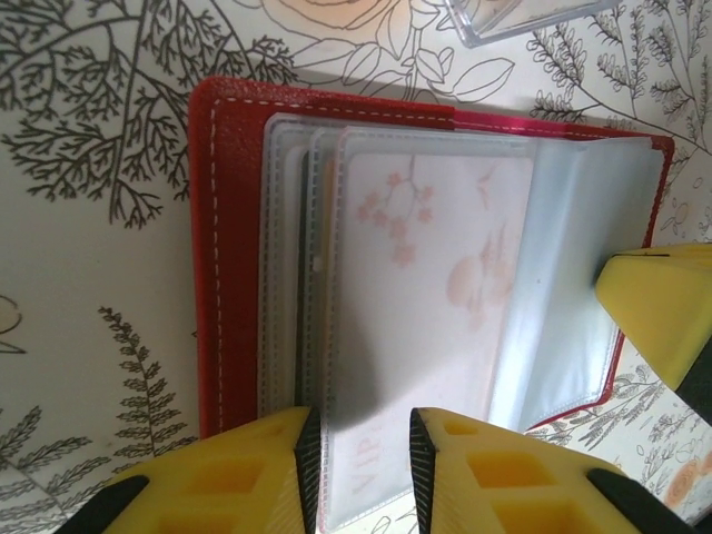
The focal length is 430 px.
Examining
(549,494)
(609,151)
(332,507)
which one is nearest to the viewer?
(549,494)

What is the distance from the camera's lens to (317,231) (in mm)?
82

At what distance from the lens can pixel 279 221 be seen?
80mm

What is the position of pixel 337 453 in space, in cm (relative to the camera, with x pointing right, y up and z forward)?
(-0.5, -4.2, 9.8)

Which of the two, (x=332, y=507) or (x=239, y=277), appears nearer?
(x=239, y=277)

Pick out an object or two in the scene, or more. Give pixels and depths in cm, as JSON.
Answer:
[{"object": "pale credit card", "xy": [429, 256], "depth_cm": 9.6}]

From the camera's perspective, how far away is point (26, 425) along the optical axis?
0.077m

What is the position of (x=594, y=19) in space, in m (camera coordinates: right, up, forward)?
(0.065, 0.069, 0.118)

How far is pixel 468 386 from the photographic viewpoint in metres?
0.119

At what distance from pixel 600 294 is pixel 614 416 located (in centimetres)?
9.3

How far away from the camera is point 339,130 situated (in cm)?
8.0

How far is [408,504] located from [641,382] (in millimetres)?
135

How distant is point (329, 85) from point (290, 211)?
1.10 inches

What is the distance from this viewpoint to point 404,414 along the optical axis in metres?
0.107

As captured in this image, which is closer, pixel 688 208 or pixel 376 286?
pixel 376 286

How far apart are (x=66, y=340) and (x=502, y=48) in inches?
4.47

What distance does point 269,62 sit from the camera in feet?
0.262

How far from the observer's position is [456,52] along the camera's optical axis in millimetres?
99
